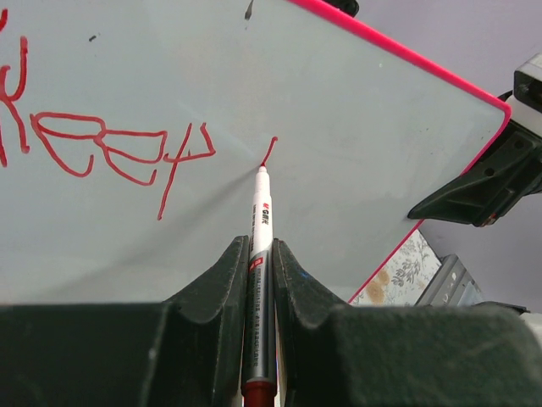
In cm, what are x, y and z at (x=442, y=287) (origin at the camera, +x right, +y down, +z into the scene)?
(33.8, 15.4, 62.6)

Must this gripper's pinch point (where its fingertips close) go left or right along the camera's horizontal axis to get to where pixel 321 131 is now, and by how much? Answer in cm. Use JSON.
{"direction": "right", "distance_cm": 3.6}

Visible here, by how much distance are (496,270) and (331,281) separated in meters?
0.511

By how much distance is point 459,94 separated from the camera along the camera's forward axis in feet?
0.763

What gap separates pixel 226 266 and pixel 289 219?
143 mm

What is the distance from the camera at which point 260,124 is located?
0.178 m

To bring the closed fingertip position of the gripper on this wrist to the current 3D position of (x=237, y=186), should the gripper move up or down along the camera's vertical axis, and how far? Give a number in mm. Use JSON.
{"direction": "up", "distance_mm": 30}

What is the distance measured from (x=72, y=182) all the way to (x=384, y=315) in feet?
0.525

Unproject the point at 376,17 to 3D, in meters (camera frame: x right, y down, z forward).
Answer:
(0.220, -0.372, 0.647)

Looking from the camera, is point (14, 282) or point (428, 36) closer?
point (14, 282)

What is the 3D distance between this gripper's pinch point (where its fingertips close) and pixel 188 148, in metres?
0.064

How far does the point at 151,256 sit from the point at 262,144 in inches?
3.91

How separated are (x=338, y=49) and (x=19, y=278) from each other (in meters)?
0.206

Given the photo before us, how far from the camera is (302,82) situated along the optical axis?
171 mm

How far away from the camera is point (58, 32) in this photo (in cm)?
11.6

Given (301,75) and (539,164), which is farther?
(539,164)

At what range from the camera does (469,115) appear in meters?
0.256

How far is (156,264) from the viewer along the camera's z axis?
217 mm

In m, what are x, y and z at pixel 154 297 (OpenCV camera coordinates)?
(-0.079, 0.065, 0.239)

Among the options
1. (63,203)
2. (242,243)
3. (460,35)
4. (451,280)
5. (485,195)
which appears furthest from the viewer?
(451,280)

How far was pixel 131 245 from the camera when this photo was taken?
19.6 cm

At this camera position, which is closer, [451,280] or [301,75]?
[301,75]

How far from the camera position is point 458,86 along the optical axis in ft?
0.741

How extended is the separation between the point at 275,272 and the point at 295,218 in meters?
0.147

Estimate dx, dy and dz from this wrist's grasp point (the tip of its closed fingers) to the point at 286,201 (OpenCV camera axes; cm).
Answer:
(1.7, -2.2, 8.1)

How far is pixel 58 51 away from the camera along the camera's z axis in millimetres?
120

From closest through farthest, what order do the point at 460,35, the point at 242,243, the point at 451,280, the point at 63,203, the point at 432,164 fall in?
1. the point at 242,243
2. the point at 63,203
3. the point at 432,164
4. the point at 460,35
5. the point at 451,280
